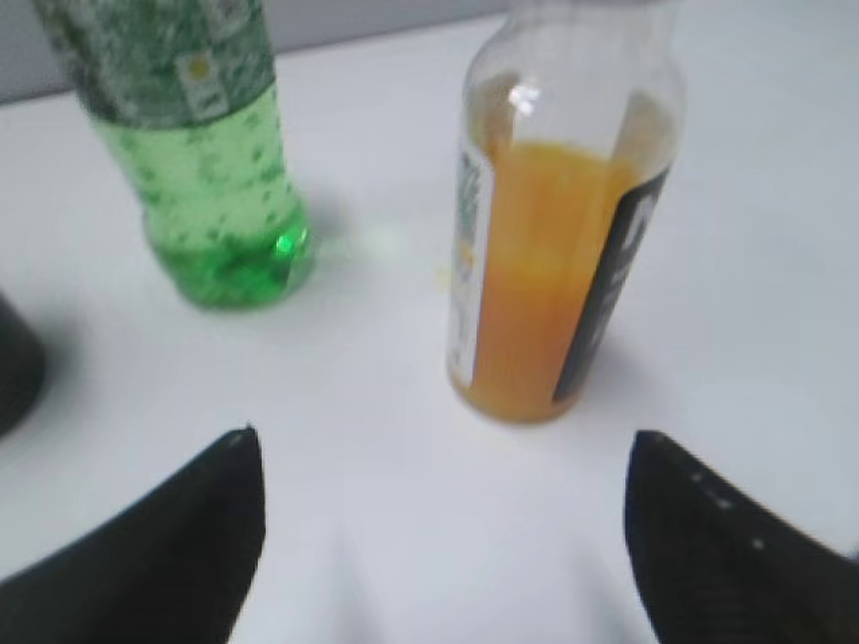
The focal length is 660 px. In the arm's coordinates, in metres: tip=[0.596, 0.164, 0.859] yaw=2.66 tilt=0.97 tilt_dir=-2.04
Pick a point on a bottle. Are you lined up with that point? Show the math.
Bottle: at (573, 93)
Spot straight below the gripper: (443, 600)
Gap right in the image ≈ 0.026 m
Gap up in the image ≈ 0.075 m
Image right, in the arm's axes = (cos(yaw), sin(yaw)) = (cos(2.66), sin(2.66)) = (-0.886, 0.463)
Image up, in the arm's axes = (-sin(yaw), cos(yaw)) = (-0.463, -0.886)
Move = gap right × image right + gap up × image up = 0.026 × (-0.886, 0.463) + 0.075 × (-0.463, -0.886) = (-0.058, -0.054) m
New position = tip + move = (0.596, 0.164) + (-0.058, -0.054) = (0.538, 0.110) m
Distance to move = √((-0.058)² + (-0.054)²) = 0.079 m
Lined up (within 0.02 m)? 0.079 ≥ 0.02, so no
